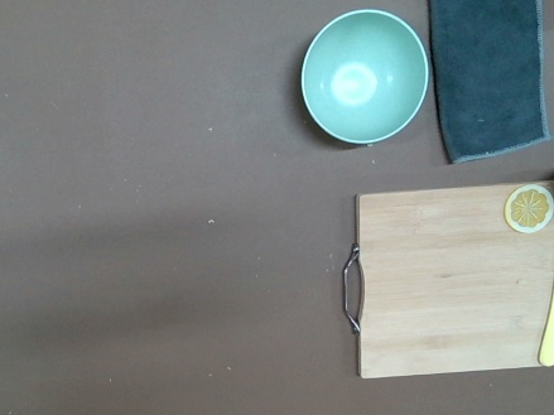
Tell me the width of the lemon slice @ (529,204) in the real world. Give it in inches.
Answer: 2.3 inches
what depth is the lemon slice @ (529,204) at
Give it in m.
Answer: 0.580 metres
